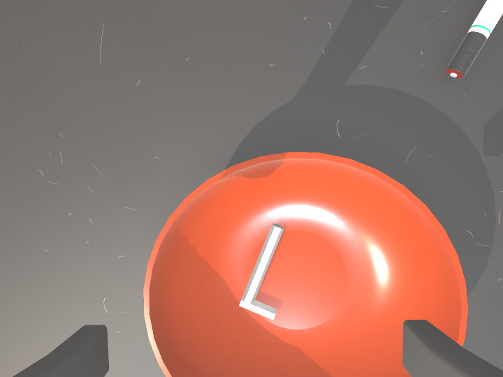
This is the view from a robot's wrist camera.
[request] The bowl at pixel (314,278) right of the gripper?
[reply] yes
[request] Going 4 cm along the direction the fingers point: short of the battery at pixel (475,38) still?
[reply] yes
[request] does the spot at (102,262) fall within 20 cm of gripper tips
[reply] yes
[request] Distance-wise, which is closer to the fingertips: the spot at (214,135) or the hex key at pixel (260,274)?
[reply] the hex key at pixel (260,274)
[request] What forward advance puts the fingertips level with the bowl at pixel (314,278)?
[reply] approximately 8.9 cm
